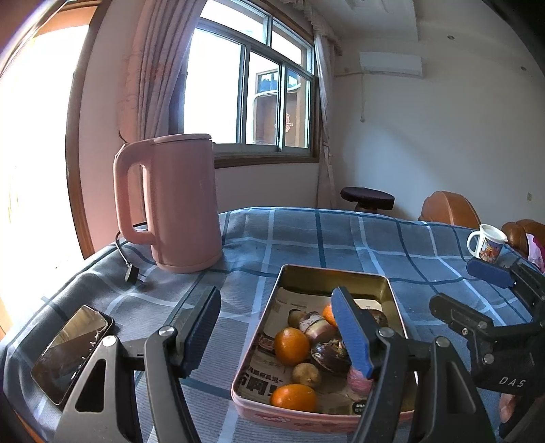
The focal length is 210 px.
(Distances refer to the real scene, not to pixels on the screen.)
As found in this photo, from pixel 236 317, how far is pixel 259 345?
5.8 cm

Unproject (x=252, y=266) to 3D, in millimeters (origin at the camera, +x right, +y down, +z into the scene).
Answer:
(-37, 53, 354)

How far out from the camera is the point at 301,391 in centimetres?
12.9

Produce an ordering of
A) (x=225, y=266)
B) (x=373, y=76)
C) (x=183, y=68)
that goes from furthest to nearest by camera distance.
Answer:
(x=373, y=76) > (x=183, y=68) > (x=225, y=266)

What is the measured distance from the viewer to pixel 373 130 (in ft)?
7.013

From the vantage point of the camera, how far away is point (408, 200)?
216.7cm

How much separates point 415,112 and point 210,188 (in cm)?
263.9

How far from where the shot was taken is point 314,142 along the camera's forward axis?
89.71 inches

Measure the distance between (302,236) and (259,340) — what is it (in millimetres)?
268

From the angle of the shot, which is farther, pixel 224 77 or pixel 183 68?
pixel 224 77

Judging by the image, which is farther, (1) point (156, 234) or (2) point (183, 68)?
(2) point (183, 68)

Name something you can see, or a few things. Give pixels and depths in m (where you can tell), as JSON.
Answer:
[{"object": "shallow metal tin", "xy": [337, 272], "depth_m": 0.273}, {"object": "pink kettle", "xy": [180, 204], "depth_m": 0.302}, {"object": "small brown fruit", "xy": [306, 375], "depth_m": 0.151}, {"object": "phone", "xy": [73, 351]}]

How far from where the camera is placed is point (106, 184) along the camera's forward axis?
2.296 ft

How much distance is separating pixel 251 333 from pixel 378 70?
2863 mm

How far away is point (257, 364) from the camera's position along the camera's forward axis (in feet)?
0.574

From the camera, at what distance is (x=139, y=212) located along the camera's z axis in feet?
2.620

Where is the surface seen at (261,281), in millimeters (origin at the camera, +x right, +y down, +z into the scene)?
(-21, 71, 318)

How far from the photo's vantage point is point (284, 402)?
0.119 m
